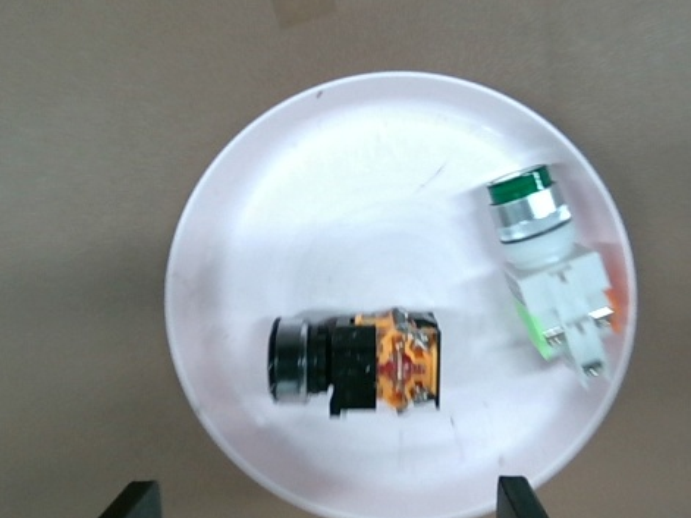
pixel of the green-capped switch ... (547, 263)
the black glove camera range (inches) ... Not visible
